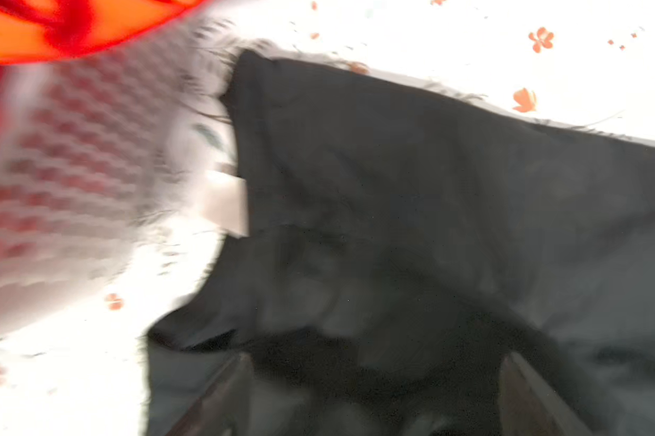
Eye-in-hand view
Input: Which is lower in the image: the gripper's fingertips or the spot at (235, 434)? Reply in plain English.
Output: The spot at (235, 434) is lower in the image.
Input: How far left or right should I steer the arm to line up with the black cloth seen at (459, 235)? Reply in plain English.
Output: The left-right offset of the black cloth seen at (459, 235) with respect to the end effector is 48 mm right.
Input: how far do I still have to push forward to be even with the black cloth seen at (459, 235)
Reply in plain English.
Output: The remaining forward travel before the fingers are even with the black cloth seen at (459, 235) is 93 mm.
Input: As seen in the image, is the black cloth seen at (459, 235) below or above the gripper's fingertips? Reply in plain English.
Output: The black cloth seen at (459, 235) appears above the gripper's fingertips in the image.
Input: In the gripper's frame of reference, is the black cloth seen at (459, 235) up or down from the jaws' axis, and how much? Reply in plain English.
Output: In the gripper frame, the vertical correction needed to align with the black cloth seen at (459, 235) is 24 mm down.
